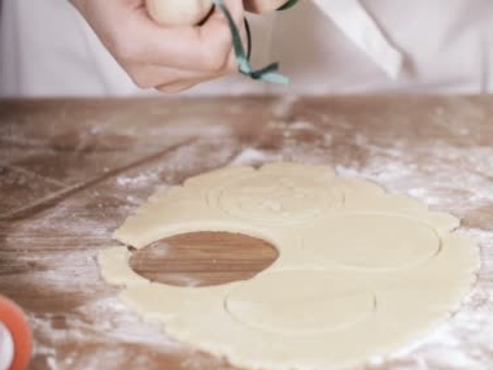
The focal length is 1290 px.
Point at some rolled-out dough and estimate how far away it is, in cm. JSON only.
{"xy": [317, 273], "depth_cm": 79.8}
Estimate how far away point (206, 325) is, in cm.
74.8
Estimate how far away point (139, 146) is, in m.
0.97
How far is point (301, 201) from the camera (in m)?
0.88
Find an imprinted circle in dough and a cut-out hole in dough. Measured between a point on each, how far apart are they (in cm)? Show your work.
Imprinted circle in dough: pixel (301, 301), depth ≈ 76.8 cm
Cut-out hole in dough: pixel (203, 259), depth ≈ 82.3 cm
Gap in the image plane ≈ 7.0 cm
Depth gap = 82.3 - 76.8 = 5.5 cm
Total distance = √(gap in the image plane² + depth gap²) = √(7.0² + 5.5²) = 8.9 cm
